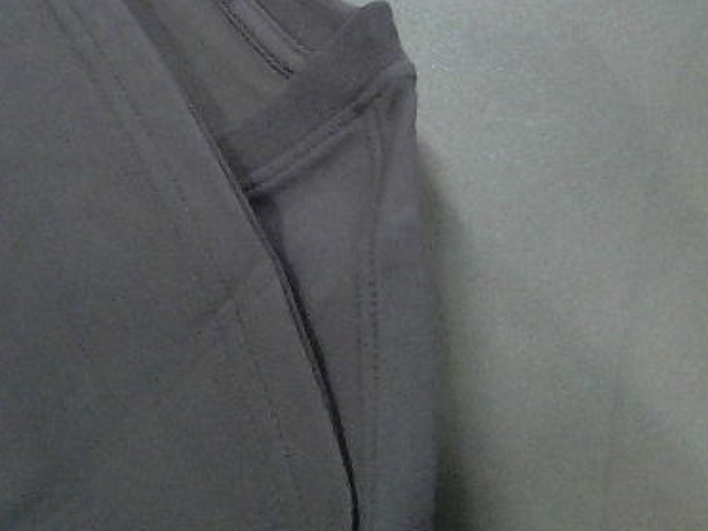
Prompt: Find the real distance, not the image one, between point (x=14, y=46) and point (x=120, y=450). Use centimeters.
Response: 12.8 cm.

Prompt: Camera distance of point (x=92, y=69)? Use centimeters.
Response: 25.5 cm.

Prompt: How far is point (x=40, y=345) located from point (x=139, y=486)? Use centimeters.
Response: 5.0 cm.

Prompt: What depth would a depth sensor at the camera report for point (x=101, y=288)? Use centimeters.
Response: 24.4 cm.

